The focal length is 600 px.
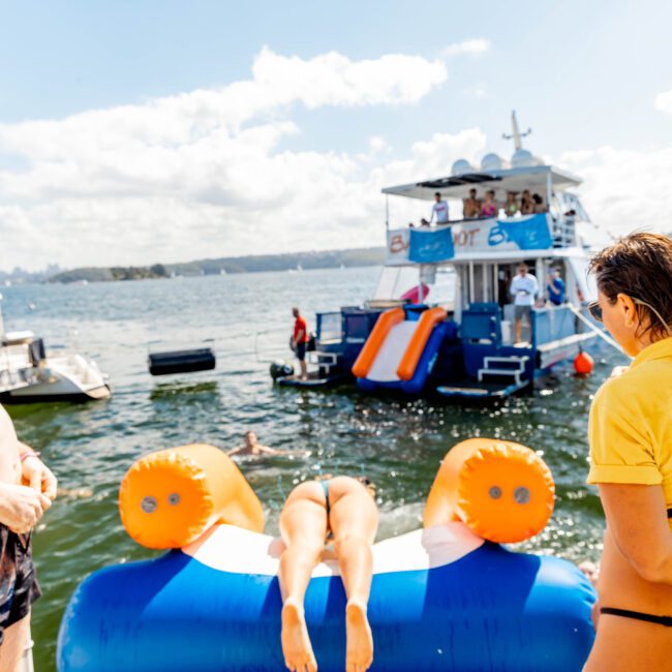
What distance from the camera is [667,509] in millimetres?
1726

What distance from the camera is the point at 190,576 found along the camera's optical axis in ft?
12.2

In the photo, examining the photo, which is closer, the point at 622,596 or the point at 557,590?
the point at 622,596

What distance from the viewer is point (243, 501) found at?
4.67 meters

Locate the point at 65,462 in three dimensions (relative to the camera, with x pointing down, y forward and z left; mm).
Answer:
(2238, 10539, 4777)

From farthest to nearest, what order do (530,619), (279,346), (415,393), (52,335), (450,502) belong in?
(52,335)
(279,346)
(415,393)
(450,502)
(530,619)

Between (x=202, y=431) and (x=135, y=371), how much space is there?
9.54m

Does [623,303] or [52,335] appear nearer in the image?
[623,303]

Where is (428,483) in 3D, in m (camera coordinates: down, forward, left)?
(2.12, 8.58, -1.33)

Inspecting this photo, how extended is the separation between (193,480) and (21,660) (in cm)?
139

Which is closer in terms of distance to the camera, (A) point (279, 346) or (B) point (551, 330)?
(B) point (551, 330)

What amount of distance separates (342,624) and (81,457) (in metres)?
8.78

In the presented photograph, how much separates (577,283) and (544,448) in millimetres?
8999

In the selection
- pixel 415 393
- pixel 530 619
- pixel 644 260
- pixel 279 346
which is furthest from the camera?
pixel 279 346

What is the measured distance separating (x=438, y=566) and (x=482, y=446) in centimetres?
83

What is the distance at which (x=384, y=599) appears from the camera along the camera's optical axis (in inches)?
136

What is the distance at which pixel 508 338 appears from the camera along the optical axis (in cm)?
1417

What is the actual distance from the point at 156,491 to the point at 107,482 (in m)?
5.99

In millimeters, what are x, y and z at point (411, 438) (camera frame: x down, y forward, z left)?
(1846, 10703, -1364)

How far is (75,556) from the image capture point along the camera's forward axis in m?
6.79

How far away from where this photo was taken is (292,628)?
3111 mm

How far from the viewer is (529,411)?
12.0m

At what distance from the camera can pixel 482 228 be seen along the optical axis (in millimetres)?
15484
